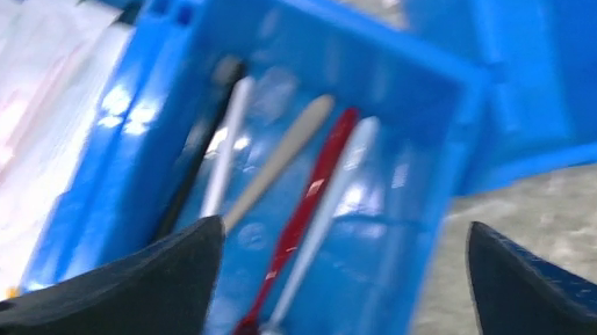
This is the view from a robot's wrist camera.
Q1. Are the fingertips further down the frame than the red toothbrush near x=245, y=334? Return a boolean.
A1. False

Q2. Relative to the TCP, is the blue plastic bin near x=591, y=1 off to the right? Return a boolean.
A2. True

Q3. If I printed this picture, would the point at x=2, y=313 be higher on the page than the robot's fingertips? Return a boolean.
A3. False

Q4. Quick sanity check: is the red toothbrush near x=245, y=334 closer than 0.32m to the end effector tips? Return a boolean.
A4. True

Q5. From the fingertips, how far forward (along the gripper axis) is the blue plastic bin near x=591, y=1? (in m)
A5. Approximately 0.233m

